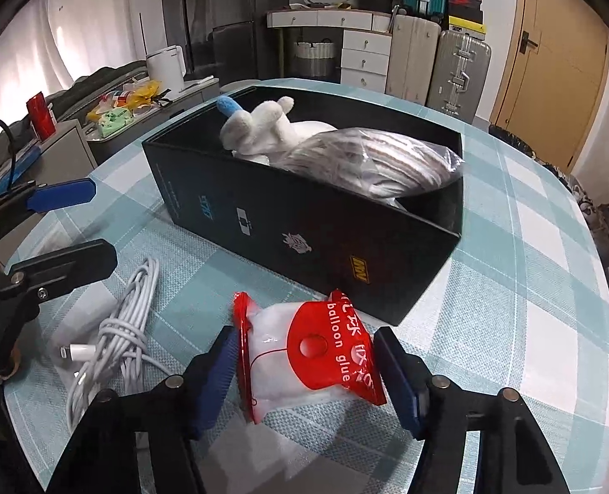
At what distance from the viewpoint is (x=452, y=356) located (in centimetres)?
12.0

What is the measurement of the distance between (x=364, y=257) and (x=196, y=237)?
0.13m

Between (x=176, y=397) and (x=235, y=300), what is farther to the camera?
(x=235, y=300)

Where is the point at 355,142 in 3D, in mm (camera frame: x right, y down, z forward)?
(20, -42, 96)

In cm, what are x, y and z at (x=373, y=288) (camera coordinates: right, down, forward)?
(3.3, 2.0, 11.9)

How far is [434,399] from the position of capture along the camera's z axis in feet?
0.20

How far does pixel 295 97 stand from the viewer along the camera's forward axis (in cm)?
18.7

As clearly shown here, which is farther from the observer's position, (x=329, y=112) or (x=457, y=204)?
(x=329, y=112)

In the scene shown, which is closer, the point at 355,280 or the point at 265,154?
the point at 355,280

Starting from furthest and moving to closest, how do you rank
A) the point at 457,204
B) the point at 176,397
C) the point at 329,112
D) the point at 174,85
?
the point at 174,85 → the point at 329,112 → the point at 457,204 → the point at 176,397

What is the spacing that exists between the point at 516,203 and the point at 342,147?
0.863ft

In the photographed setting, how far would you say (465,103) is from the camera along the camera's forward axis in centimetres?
124.7

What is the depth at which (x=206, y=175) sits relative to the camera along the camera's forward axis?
0.399 feet

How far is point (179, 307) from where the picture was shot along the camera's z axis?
0.460 feet

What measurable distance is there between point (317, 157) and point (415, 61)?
5.868 ft

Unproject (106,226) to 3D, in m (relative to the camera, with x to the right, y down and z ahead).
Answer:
(-0.186, -0.023, 0.188)

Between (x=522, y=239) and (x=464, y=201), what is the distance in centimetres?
7.3

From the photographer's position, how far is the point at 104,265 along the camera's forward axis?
0.291 ft

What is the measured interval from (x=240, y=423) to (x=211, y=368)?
0.05 metres

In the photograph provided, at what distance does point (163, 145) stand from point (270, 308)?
10.9 centimetres

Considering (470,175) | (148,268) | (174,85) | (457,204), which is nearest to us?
(457,204)

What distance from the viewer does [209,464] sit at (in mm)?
83

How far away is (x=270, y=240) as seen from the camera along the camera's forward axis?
0.14m
